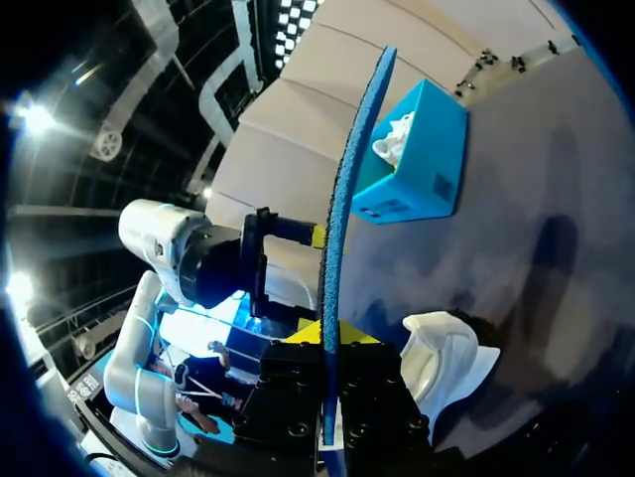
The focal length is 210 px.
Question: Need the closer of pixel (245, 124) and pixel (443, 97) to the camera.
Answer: Pixel (443, 97), I think.

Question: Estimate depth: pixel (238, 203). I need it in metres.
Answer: Somewhere near 1.76 meters.

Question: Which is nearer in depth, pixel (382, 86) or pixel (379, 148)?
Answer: It looks like pixel (382, 86) is nearer.

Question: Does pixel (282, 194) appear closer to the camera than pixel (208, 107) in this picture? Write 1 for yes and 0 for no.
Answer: 1

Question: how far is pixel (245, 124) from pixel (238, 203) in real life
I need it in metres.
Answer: My estimate is 0.74 meters.

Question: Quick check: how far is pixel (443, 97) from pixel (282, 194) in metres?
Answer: I'd say 1.58 meters.

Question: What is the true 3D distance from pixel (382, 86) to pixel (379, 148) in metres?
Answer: 0.58 meters or so.

